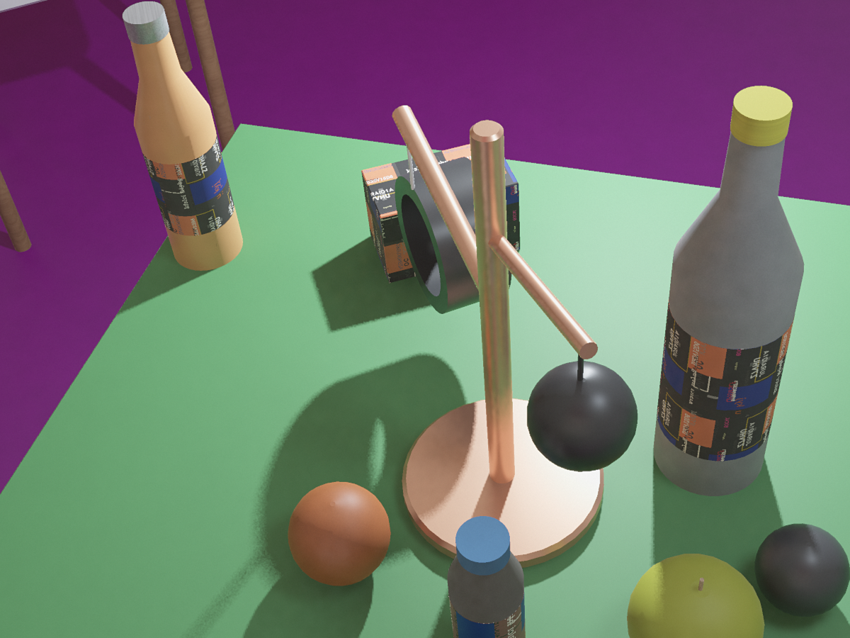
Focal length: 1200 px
distance from camera to the ball at column 581, row 417?
A) 30.5cm
B) 59.0cm
Answer: B
Tell me: the bottle at column 180, row 147 or the spot at pixel column 672, row 93, which is nearer the camera?
A) the bottle at column 180, row 147
B) the spot at pixel column 672, row 93
Answer: A
Check whether the spot at pixel column 118, row 32 lies at a greater depth than the spot at pixel column 401, row 111.
A) Yes
B) No
Answer: A
Find the depth of the spot at pixel column 511, row 637.
A) 110.0cm
B) 171.9cm
C) 70.4cm
Answer: C
How far is the spot at pixel column 469, row 329 from where the picture was taken?
A) 94.8cm
B) 172.7cm
Answer: A
How far away from the viewer does the spot at pixel column 359, row 549 sit?
A) 113.3cm
B) 75.6cm
Answer: B
